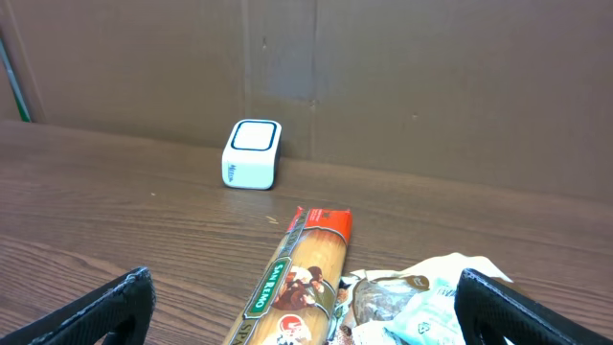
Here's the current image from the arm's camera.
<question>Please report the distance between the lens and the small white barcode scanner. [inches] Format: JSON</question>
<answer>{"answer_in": 20.5}</answer>
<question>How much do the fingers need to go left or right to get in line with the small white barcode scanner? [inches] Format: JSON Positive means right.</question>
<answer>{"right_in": -3.6}</answer>
